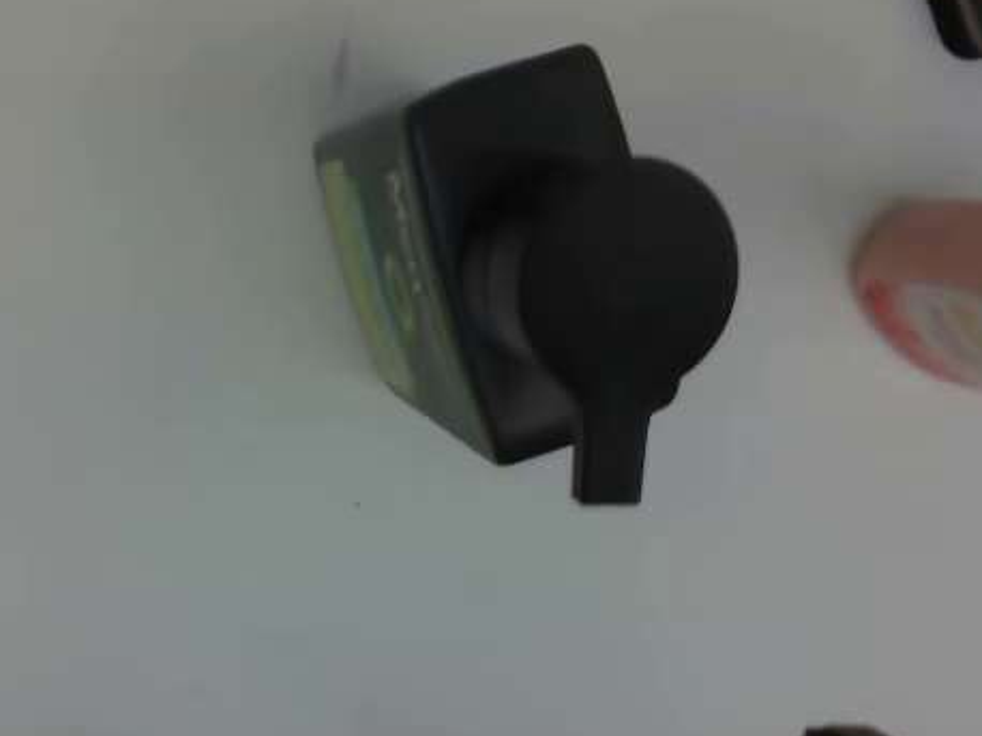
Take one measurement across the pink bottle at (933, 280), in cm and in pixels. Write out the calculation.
Real size ≈ 4.4 cm
Opposite edges: (933, 202), (933, 372)
Size in the image = 372 - 202 = 170 px
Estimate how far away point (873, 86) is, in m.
0.33
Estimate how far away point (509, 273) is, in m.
0.19
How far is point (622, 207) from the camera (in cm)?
18.6
